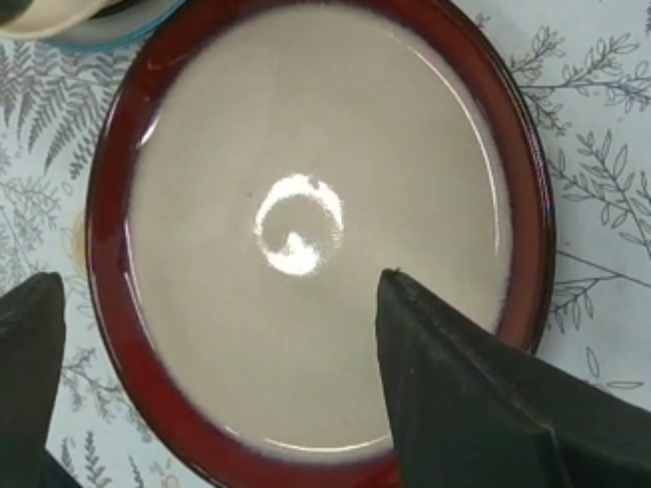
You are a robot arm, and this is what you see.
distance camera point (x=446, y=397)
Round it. Around 4 inches.
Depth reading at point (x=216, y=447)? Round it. Around 12 inches.
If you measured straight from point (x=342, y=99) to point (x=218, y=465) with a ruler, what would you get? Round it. Around 6 inches.
